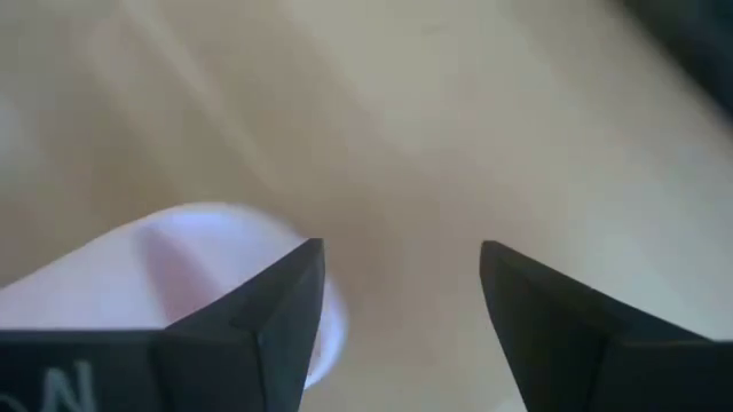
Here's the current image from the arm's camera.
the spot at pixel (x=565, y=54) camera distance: 0.152 metres
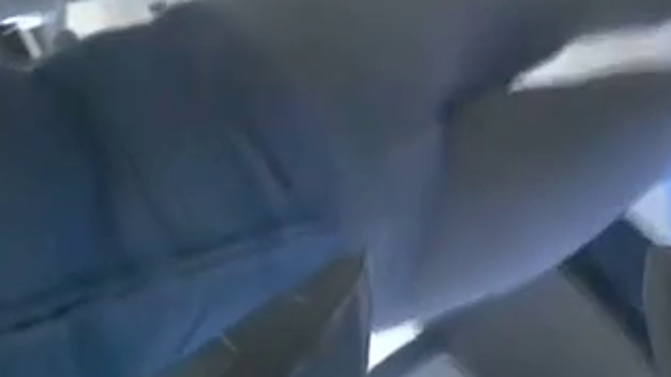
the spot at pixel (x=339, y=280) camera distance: 0.089 metres
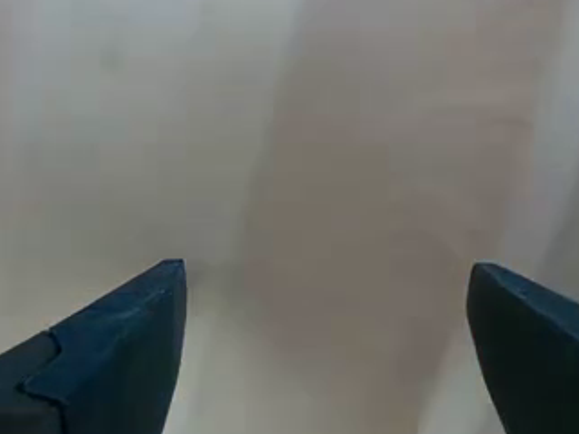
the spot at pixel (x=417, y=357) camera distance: 0.121 metres
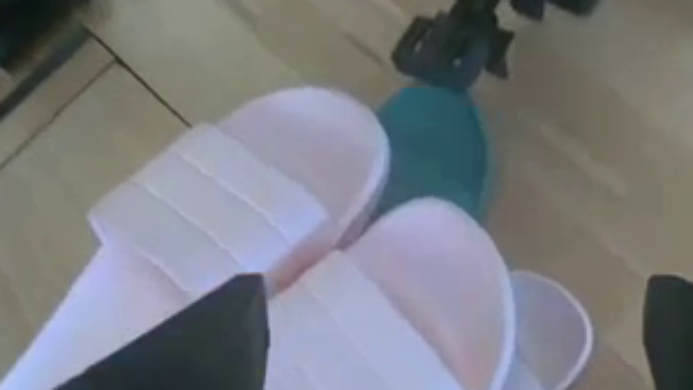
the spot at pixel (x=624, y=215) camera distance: 0.491 metres
